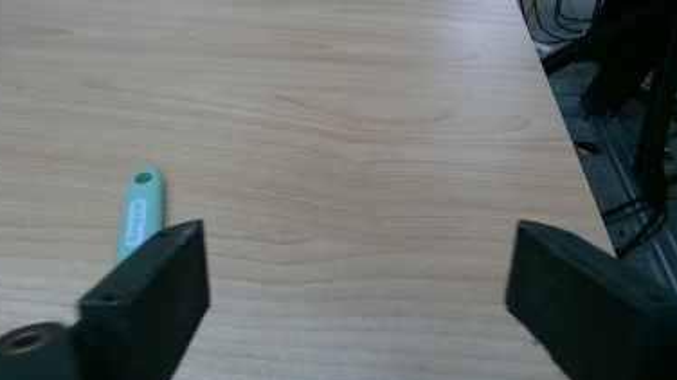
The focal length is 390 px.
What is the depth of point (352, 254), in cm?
16.1
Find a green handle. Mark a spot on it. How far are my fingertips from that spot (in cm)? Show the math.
Where the fingertips would meet: at (356, 238), depth: about 11.2 cm
Green handle: at (139, 224), depth: about 16.0 cm
Forward = object depth - fingertip depth = 16.0 - 11.2 = 4.8 cm
Right of the fingertips: about -8.5 cm
Down from the fingertips: about -0.3 cm
Total distance = sqrt(forward^2 + right^2 + down^2) = sqrt(4.8^2 + (-8.5)^2 + (-0.3)^2) = 9.8 cm
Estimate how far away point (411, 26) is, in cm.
27.5
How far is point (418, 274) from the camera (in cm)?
15.5
